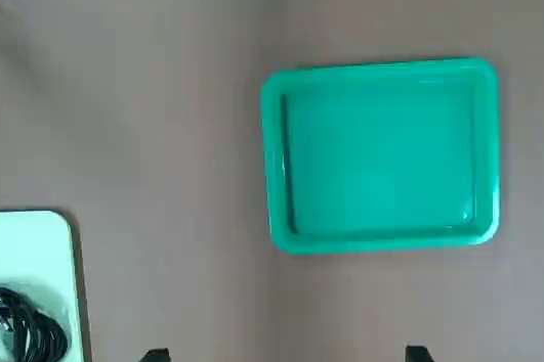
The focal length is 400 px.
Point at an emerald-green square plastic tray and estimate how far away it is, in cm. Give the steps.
Location: (381, 151)
Edge pixels: (266, 164), (498, 149)
Apparent size = sqrt((498 - 266)^2 + (164 - 149)^2) = 232 px
Physical size ≈ 33.5 cm
Distance from the camera = focal length * physical size / apparent size = 400 * 33.5 / 232 = 57.8 cm
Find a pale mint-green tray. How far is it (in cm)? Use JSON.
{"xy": [29, 249], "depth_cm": 63.0}
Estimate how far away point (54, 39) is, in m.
0.597
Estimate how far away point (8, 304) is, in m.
0.605
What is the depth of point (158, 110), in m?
0.602
